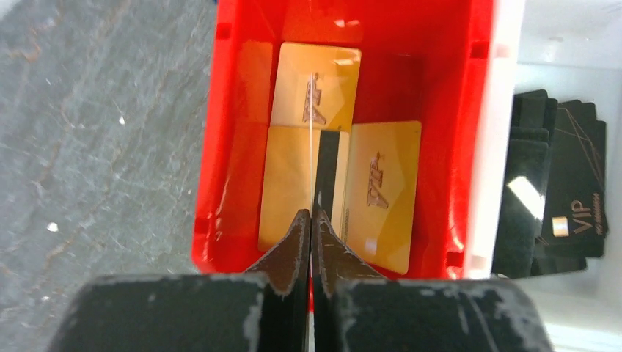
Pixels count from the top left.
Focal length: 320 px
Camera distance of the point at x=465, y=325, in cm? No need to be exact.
3
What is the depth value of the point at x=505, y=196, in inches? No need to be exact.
8
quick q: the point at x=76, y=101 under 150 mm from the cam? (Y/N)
N
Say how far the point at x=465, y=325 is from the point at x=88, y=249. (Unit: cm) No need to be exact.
28
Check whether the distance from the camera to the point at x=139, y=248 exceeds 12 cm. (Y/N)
Y
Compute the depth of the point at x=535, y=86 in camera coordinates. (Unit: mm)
196
